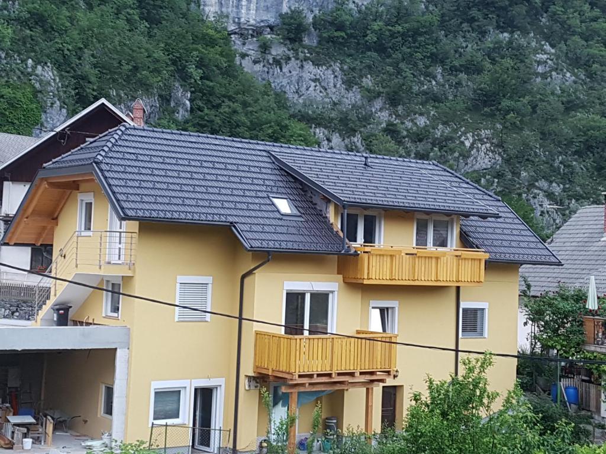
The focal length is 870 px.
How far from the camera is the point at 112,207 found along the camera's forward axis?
19547mm

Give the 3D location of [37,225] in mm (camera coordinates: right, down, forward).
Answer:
(-7402, -41, 24172)

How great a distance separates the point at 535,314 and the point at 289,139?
126ft

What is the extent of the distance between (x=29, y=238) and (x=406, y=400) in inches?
456

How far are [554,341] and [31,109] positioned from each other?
121 feet

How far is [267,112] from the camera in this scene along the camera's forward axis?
68688 millimetres

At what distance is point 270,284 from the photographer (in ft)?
68.9

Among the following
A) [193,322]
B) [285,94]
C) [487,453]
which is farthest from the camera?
[285,94]

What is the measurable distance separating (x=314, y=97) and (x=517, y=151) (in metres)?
18.9

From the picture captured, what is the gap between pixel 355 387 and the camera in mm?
21312

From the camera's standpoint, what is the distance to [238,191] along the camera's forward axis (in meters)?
22.0

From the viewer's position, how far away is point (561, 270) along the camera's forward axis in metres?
32.5

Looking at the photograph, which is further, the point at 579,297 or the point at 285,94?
the point at 285,94

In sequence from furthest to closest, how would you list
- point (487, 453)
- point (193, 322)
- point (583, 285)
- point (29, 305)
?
point (583, 285) > point (29, 305) > point (193, 322) > point (487, 453)

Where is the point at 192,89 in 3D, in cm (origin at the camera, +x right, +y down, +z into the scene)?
(-871, -1080, 6806)

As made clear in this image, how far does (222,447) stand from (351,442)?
3.27m

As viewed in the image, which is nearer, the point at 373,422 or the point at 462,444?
the point at 462,444

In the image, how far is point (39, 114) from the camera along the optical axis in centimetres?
5269

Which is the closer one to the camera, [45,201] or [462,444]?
[462,444]

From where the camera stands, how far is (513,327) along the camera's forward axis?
1038 inches

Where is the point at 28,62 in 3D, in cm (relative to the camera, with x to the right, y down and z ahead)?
(-1774, -1062, 5606)

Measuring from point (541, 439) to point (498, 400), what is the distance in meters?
7.61

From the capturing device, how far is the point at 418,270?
2269cm
